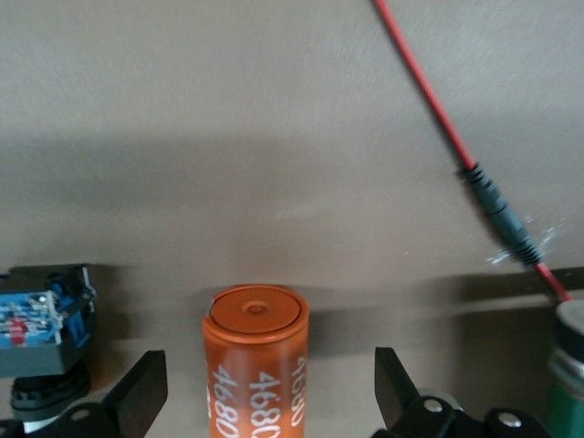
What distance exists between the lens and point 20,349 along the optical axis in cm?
14.2

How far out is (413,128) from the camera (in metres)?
0.15

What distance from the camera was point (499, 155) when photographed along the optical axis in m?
0.16

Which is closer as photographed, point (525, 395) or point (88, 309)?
point (88, 309)

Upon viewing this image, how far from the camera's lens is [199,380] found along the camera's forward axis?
0.18 m

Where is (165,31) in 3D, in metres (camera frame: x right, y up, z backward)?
(-0.050, 0.075, -0.137)

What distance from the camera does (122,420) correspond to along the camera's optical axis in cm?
11.2

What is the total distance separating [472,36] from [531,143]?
0.06 metres

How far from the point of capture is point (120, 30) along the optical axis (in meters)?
0.14

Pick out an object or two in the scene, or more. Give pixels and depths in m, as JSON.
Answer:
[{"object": "orange cylinder", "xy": [255, 361], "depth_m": 0.135}]

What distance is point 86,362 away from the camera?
17.8 centimetres

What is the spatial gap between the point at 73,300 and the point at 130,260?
0.03 meters

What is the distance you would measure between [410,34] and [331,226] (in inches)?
3.42

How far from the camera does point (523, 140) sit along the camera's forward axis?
15.9 cm

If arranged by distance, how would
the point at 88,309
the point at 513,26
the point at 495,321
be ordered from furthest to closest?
the point at 495,321
the point at 88,309
the point at 513,26

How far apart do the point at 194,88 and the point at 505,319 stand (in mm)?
190

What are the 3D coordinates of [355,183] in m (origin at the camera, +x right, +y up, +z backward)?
(0.027, 0.018, -0.159)
